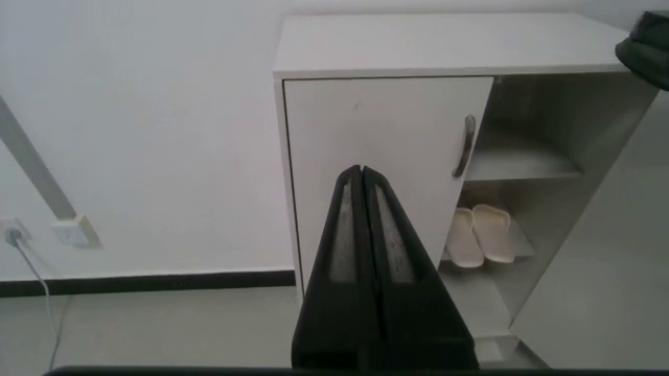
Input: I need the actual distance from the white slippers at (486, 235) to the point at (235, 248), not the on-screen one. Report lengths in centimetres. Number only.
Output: 59.6
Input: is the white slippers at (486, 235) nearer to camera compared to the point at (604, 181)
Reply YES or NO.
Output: NO
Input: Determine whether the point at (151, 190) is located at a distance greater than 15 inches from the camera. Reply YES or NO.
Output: YES
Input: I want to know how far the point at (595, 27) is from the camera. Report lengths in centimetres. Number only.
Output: 49.0
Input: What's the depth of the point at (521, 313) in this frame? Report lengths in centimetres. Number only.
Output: 70.2
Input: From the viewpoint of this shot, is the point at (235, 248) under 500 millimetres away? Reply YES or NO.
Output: NO
